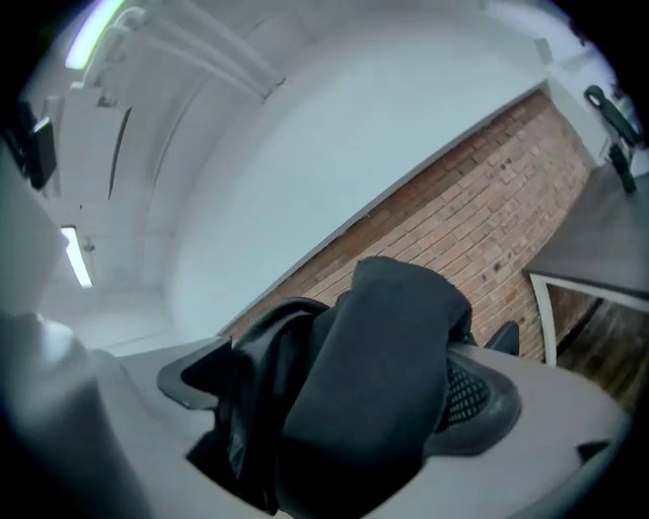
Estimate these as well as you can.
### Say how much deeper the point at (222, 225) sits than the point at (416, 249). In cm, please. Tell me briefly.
45.2 centimetres, approximately.

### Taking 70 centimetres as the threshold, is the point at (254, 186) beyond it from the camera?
yes

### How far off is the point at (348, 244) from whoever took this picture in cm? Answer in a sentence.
It's roughly 81.0 centimetres from the lens.

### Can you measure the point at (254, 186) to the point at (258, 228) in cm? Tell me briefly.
Roughly 31.4 centimetres.

